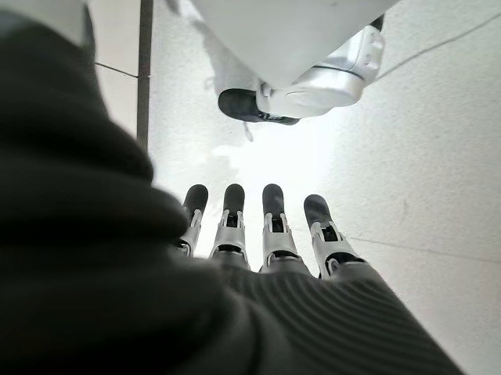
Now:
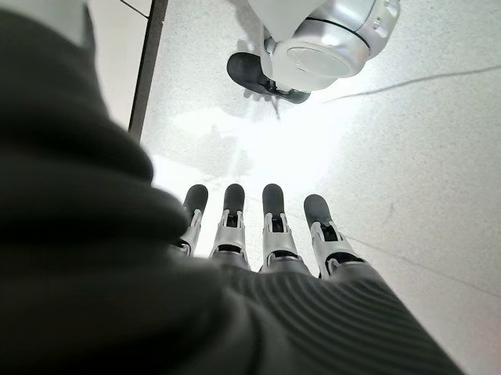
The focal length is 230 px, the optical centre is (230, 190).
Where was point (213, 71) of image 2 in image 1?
[206, 111]
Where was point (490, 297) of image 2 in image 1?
out of view
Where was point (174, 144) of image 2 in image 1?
[180, 186]
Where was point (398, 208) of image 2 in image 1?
[411, 203]
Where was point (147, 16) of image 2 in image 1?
[136, 76]
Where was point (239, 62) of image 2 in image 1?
[230, 98]
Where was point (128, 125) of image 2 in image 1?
hidden
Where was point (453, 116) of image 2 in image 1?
[442, 106]
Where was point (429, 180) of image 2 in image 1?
[434, 170]
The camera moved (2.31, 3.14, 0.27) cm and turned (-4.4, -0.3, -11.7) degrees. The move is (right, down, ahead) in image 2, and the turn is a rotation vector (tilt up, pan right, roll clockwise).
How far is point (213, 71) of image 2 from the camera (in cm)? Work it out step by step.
In image 1: (206, 111)
Lens distortion: small
With the camera's turn undone = (206, 111) rotated by (4.4, 0.3, 11.7) degrees = (225, 88)
Parallax in y = 88 - 71 = 17 px
Pixels from centre = 88 - 190 = -102 px
Depth = (focal length * move down - pixels from centre * move ahead) / parallax = (230 * 3.14 - (-102) * 0.27) / 17 = (722.2 - (-27.54)) / 17 = 749.74 / 17 = 44.1 cm
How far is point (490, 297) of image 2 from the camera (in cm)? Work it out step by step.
In image 1: out of view, so can't triangulate
Depth by eye: about 57.9 cm
